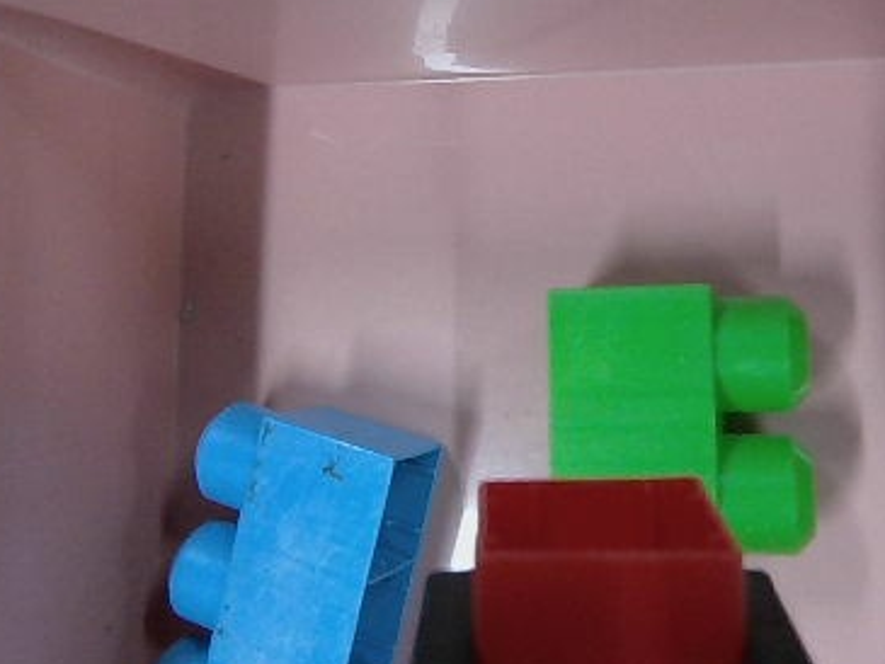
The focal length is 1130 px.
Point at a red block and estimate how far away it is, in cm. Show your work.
Pixel: (609, 585)
Opposite edges: (476, 647), (745, 647)
Size in the image = 745 - 476 = 269 px
Physical size ≈ 3.2 cm
Depth = focal length · physical size / size in the image = 1130 · 3.2 / 269 = 13.4 cm
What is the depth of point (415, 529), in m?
0.290
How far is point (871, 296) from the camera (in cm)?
27.6
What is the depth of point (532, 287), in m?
0.301
